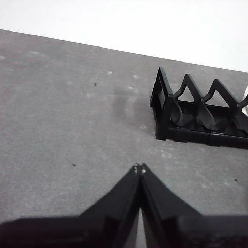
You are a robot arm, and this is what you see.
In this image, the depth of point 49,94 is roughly 0.429 metres.
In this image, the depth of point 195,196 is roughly 0.281 metres.
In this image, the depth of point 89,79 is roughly 0.510 metres.
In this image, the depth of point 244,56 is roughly 0.738 metres.
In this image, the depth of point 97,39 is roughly 0.717 metres.
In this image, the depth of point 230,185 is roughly 0.305 metres.
